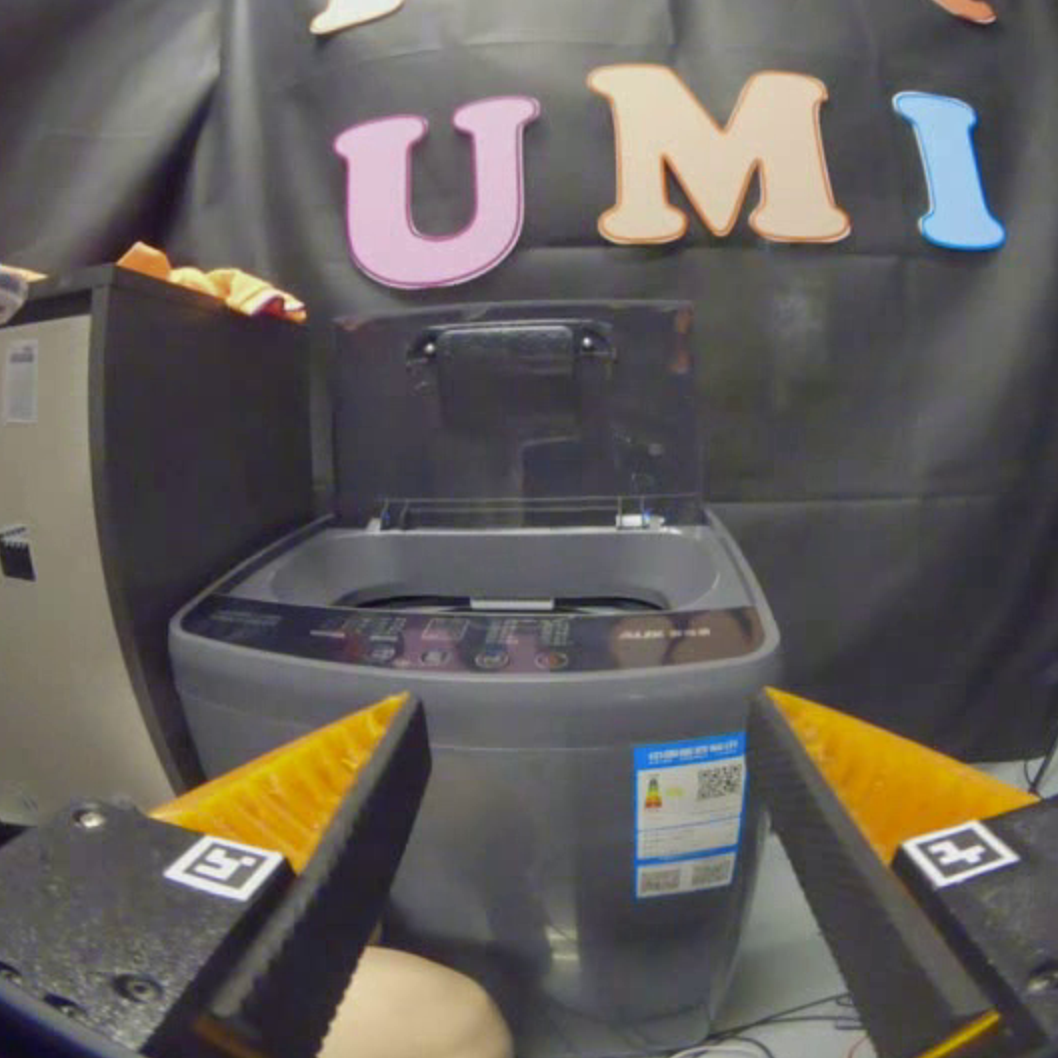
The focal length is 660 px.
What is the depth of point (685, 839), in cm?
30.5
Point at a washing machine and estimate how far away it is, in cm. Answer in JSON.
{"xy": [525, 585], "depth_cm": 56.6}
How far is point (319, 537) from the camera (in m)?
0.56
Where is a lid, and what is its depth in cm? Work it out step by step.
Position in the image: (515, 405)
Edges: (332, 416), (692, 413)
Span in the image = √((692 − 332)² + (416 − 413)²) = 360 px
Actual span ≈ 34.0 cm
Depth = focal length × actual span ÷ span in the image = 660 × 34.0 ÷ 360 = 62.3 cm
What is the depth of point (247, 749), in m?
0.31
